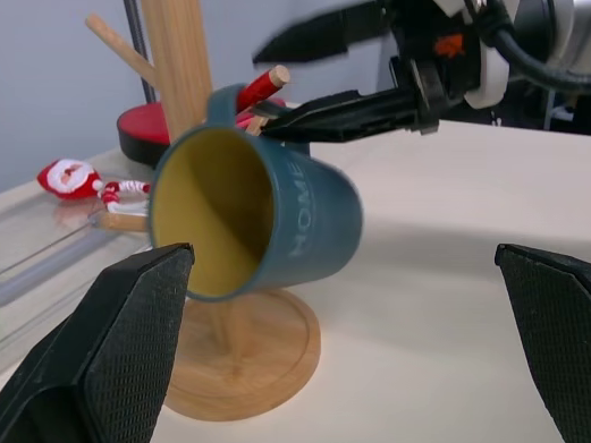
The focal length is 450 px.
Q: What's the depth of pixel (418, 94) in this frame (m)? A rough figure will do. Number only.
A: 0.21
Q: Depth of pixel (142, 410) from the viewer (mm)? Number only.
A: 72
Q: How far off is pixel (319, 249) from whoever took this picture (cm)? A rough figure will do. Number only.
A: 22
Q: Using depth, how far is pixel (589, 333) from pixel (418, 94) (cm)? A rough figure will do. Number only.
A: 16
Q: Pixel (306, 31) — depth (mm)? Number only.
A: 260
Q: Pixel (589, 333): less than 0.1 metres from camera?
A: yes
